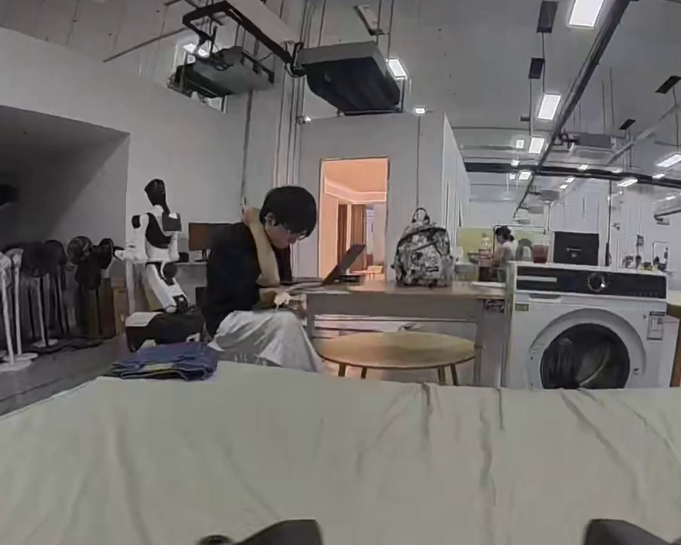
Ranking the point at x=649, y=240 and the point at x=233, y=499 by depth, the farther comes out as the point at x=649, y=240.
From the lens, the point at x=386, y=222 is about 662 centimeters away.
The range from the camera to the point at x=276, y=492 is 49 centimeters.
